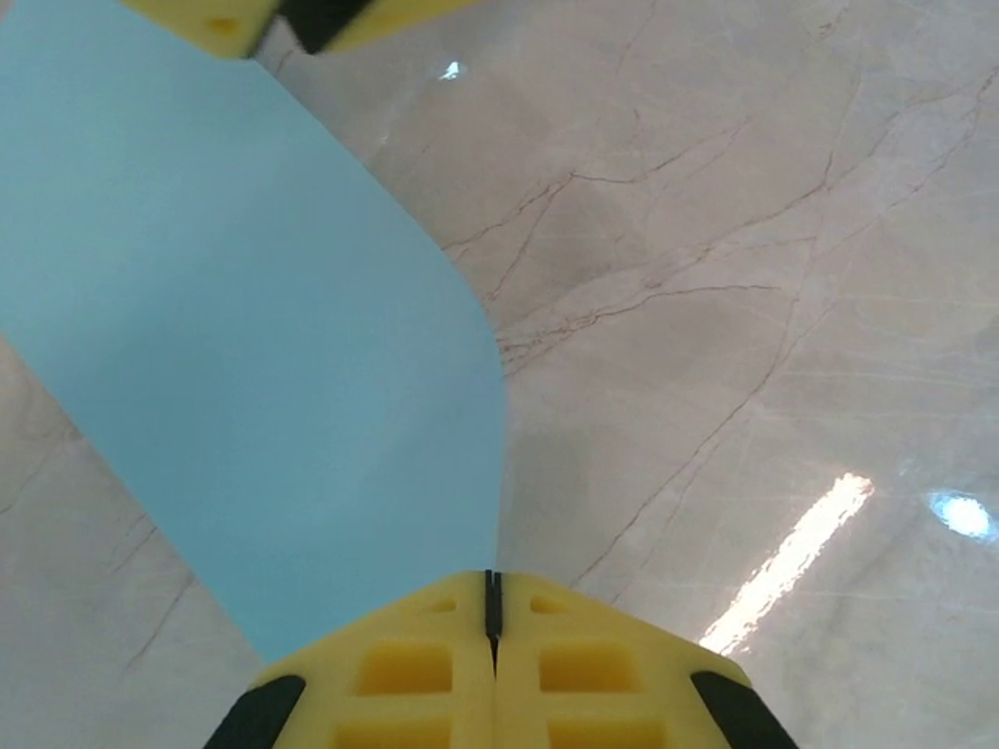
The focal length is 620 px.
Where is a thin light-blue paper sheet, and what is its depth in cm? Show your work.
Location: (272, 354)
Endpoints: (78, 424), (376, 185)
Size in pixels = sqrt((376 - 78)**2 + (424 - 185)**2) = 382 px
Real size ~ 9.6 cm
Depth = focal length * real size / size in pixels = 620 * 9.6 / 382 = 15.6 cm
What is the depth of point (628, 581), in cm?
14.0
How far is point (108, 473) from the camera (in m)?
0.15
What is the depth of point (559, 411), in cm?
14.7
